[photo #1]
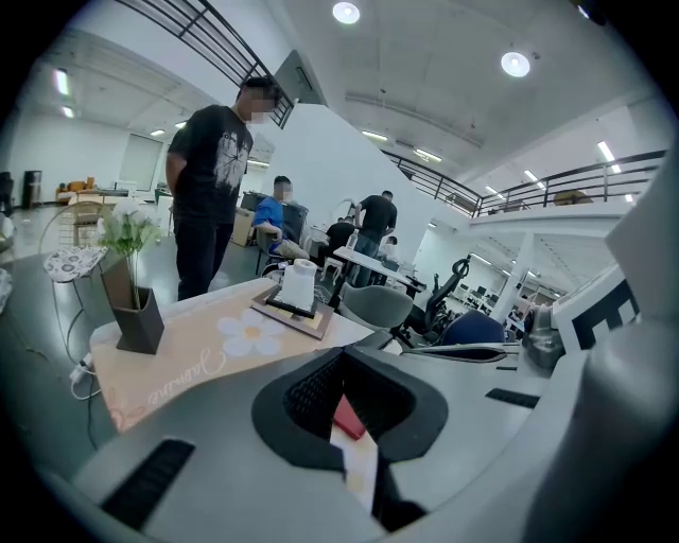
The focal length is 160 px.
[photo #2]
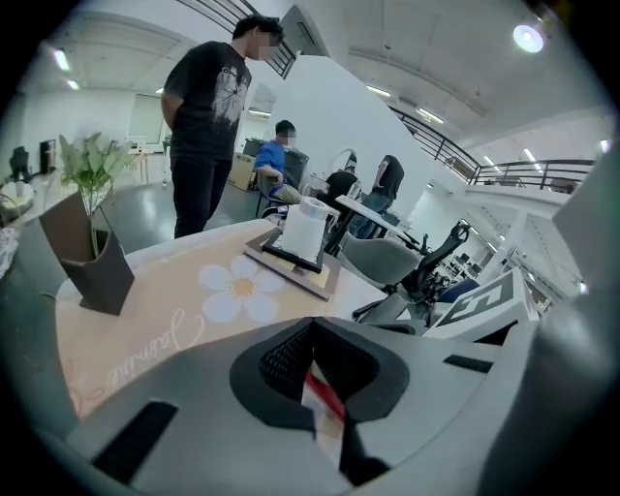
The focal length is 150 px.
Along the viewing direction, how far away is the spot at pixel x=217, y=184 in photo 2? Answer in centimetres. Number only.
66.9
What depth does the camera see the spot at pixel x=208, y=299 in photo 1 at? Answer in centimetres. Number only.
37.1
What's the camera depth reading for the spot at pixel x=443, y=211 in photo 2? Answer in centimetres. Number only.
365.1
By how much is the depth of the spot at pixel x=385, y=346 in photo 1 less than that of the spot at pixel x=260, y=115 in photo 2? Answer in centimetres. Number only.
262.9
